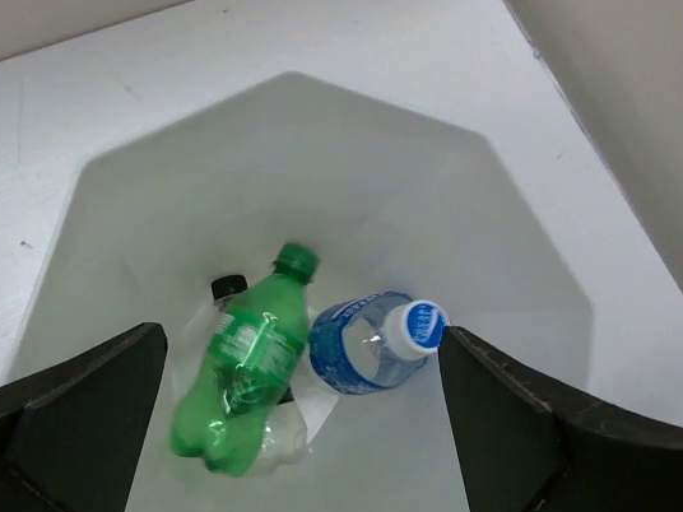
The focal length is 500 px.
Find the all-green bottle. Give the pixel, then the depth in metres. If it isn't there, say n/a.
<238, 377>, 0.346 metres
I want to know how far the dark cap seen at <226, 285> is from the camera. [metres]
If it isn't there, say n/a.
Approximately 0.436 metres
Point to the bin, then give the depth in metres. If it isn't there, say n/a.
<481, 237>, 0.535 metres
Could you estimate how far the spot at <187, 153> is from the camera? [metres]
Approximately 0.467 metres
